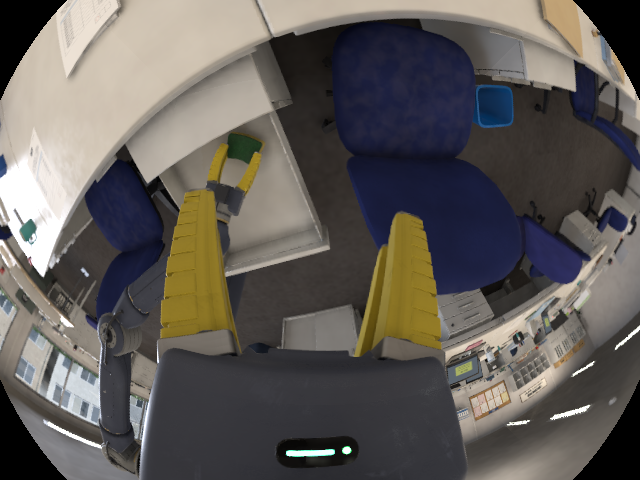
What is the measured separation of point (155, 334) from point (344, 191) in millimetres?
3484

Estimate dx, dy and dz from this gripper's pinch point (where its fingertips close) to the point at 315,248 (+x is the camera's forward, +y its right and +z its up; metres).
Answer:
(0.459, -0.002, -0.036)

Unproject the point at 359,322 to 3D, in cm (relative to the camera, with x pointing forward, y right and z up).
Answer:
(182.4, 36.6, -76.4)

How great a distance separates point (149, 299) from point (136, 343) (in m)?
0.143

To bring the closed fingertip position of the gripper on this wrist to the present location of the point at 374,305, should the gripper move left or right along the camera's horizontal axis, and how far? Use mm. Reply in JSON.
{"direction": "right", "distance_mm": 42}

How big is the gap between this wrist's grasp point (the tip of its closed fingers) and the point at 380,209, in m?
0.266

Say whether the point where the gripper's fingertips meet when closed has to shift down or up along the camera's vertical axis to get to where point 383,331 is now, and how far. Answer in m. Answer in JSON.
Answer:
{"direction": "down", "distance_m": 0.044}

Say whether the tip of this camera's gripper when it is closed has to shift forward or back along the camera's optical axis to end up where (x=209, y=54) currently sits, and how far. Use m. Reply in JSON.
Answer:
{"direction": "forward", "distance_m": 0.051}

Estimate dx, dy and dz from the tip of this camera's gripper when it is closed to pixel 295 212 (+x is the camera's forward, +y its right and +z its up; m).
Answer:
(0.491, -0.064, 0.073)

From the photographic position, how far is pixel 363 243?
1369 millimetres

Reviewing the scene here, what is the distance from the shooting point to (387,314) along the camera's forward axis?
7.2cm

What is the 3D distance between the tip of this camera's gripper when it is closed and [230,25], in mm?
327

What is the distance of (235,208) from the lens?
1.414ft

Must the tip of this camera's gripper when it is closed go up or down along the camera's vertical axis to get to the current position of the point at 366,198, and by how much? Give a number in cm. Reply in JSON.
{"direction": "up", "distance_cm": 7.0}

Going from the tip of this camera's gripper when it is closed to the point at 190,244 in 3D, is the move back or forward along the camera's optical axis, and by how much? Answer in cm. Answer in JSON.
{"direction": "back", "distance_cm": 6.7}

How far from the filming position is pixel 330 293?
5.553 feet

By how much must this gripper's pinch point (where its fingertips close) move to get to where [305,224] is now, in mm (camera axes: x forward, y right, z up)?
(521, -35, 38)

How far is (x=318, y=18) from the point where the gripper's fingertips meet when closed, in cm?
30.6

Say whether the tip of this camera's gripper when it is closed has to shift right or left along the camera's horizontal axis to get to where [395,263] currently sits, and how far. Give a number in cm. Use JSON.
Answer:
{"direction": "right", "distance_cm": 4.7}

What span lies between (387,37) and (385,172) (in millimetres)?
376
